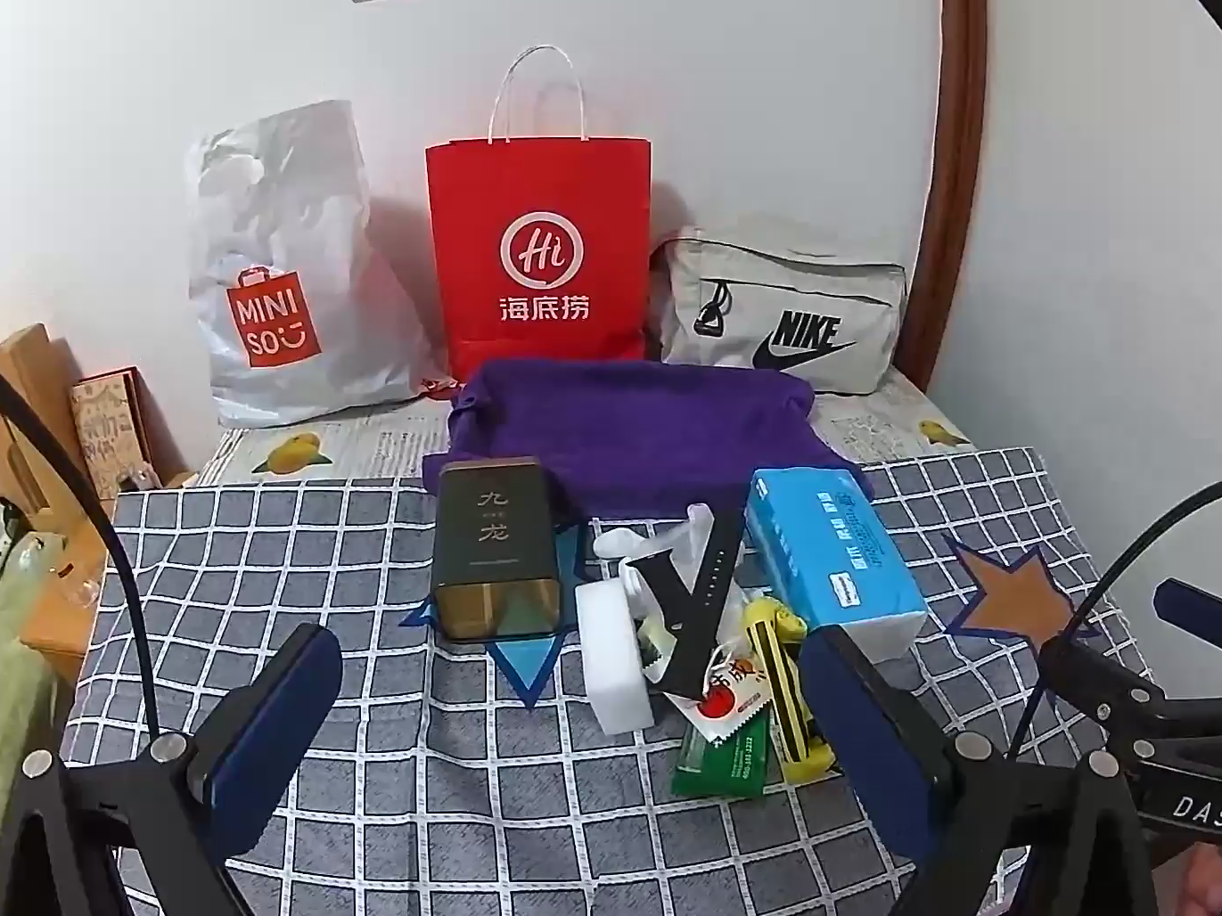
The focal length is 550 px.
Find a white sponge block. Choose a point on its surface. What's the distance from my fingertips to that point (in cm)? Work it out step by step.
Where the fingertips would meet: pixel (570, 615), depth: about 13.1 cm
White sponge block: pixel (618, 696), depth: about 26.8 cm
Forward = object depth - fingertip depth = 26.8 - 13.1 = 13.7 cm
Right of the fingertips: about 2.5 cm
Down from the fingertips: about 8.1 cm
Total distance = sqrt(forward^2 + right^2 + down^2) = sqrt(13.7^2 + 2.5^2 + 8.1^2) = 16.1 cm
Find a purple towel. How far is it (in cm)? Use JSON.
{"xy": [637, 438], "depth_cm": 52.8}
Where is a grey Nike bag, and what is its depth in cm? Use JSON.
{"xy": [757, 294], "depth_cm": 56.9}
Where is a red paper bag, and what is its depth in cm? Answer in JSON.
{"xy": [538, 225], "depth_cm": 51.4}
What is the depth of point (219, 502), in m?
0.415
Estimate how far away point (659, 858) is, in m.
0.234
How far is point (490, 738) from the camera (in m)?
0.290
